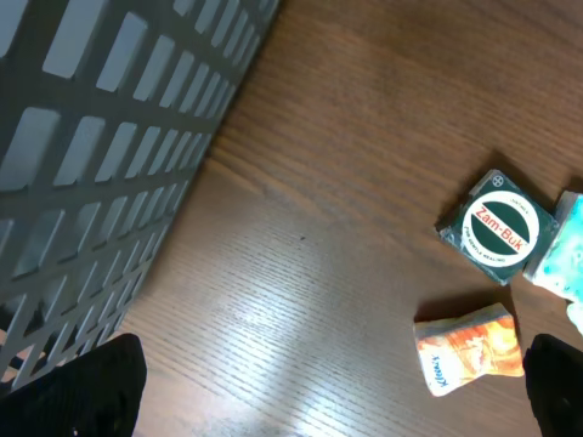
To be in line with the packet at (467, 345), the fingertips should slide 4.0 inches to the right.
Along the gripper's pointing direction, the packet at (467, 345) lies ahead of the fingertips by 5.8 inches.
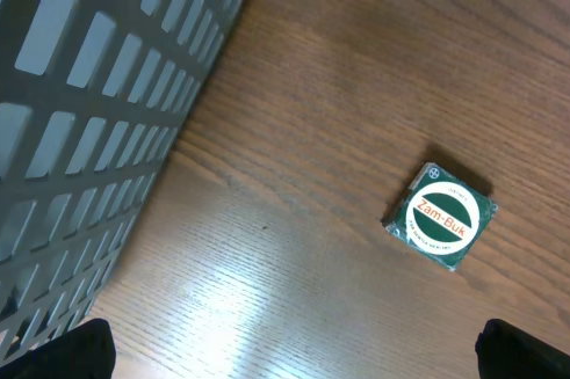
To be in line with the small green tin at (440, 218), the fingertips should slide 4.5 inches to the right.
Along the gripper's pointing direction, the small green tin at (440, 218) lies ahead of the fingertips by 7.2 inches.
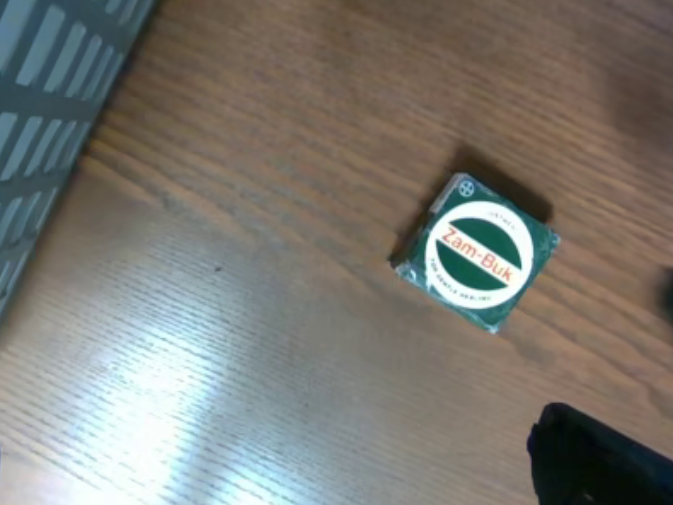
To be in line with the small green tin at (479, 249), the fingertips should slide 4.6 inches to the right.
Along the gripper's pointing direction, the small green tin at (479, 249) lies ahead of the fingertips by 7.3 inches.
